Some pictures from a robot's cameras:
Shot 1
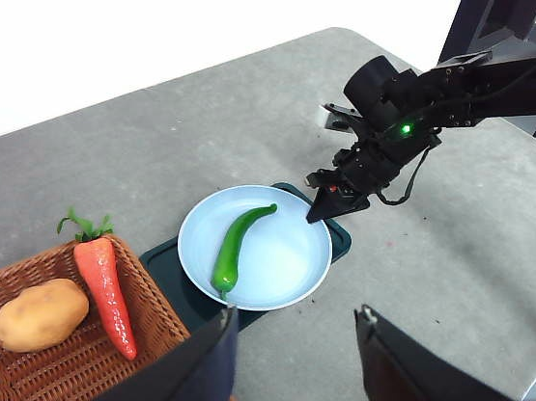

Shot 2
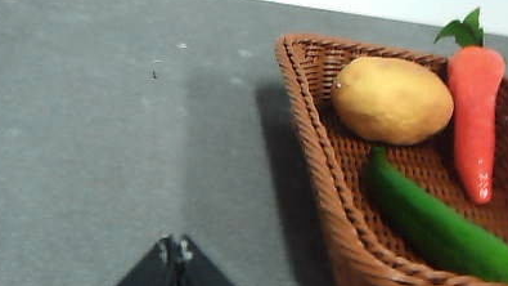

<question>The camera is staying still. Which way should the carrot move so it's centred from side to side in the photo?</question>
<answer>left</answer>
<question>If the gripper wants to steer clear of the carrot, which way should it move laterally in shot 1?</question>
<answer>right</answer>
